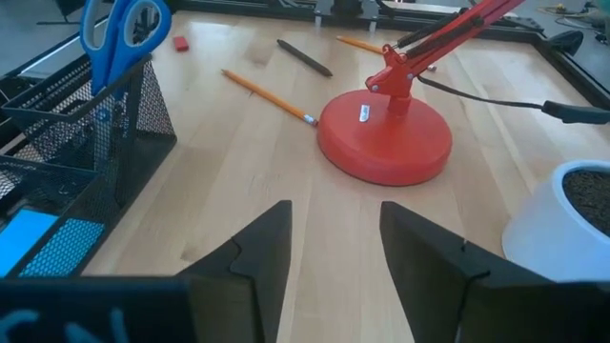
Input: How far is it from the white pot at (563, 219) over to the small red block at (179, 43)?
Output: 54.9 cm
Input: For this image, determine the depth of the small red block at (179, 43).
Output: 51.6 cm
Input: The white pot at (563, 219) vs the point at (173, 222): is the first one farther from the camera?
Output: no
Input: From where this photo was taken, how far away is the point at (382, 313)?
Output: 21.8 cm
Input: Which is the more faraway one, the point at (444, 283) or the point at (595, 199)?
Output: the point at (595, 199)
